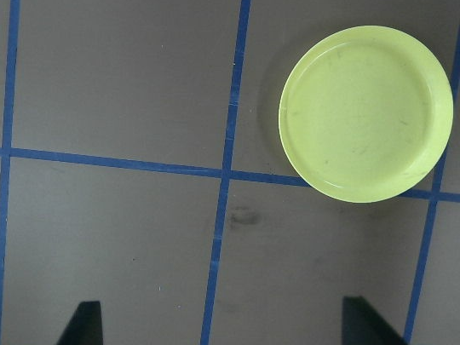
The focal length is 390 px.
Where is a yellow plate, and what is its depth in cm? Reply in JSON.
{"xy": [366, 109], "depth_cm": 42.7}
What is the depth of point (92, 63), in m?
0.42
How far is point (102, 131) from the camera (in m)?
0.43
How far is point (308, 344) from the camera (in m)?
0.46
